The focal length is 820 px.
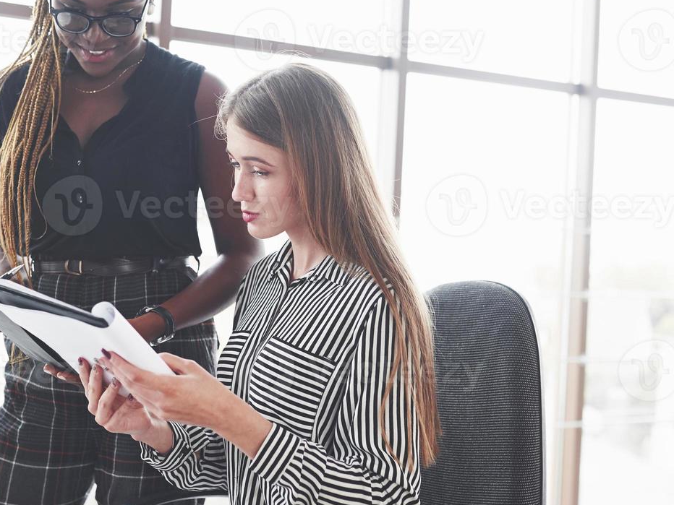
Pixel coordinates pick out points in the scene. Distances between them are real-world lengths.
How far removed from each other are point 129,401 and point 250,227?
1.07ft

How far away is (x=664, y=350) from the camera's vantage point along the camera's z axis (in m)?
3.84

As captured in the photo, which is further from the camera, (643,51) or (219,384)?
(643,51)

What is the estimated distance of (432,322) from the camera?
1.33 metres

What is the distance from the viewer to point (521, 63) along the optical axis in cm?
350

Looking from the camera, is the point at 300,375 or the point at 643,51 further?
the point at 643,51

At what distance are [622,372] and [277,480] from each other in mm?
2973

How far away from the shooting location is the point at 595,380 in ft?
12.0

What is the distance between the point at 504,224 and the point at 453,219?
27 cm

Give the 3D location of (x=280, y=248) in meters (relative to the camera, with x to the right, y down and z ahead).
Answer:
(-0.10, -0.01, 1.43)

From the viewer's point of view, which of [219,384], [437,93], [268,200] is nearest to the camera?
[219,384]

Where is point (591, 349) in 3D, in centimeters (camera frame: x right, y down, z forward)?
(112, 43, 366)

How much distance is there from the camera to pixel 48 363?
121 centimetres

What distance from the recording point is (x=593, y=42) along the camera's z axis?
11.6 feet

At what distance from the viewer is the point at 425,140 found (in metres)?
3.31

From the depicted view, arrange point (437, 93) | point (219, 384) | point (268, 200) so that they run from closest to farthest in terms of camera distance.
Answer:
point (219, 384) → point (268, 200) → point (437, 93)

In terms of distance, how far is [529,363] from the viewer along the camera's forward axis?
3.94 ft

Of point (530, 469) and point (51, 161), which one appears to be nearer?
point (530, 469)

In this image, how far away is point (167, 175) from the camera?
54.9 inches

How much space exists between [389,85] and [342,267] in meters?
2.04

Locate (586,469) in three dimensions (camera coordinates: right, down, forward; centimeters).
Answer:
(109, 95, 366)

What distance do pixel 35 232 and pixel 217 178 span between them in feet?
1.06

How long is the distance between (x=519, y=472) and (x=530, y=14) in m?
2.77
